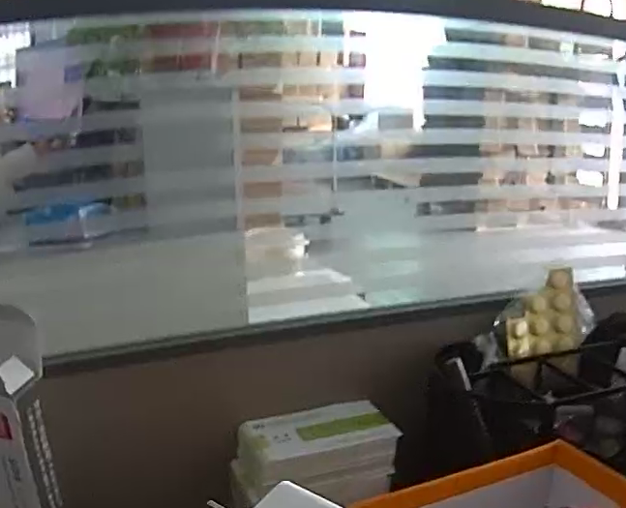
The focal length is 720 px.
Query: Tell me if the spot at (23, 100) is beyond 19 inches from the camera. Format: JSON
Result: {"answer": false}
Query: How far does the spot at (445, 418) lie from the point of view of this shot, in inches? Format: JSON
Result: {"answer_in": 18}
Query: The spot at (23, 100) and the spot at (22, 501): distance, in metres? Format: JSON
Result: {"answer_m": 0.22}
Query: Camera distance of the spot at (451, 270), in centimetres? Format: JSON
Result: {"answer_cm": 51}
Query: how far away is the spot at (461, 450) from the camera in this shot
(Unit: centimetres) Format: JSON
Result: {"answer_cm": 46}
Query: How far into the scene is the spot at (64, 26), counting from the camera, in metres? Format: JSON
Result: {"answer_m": 0.38}
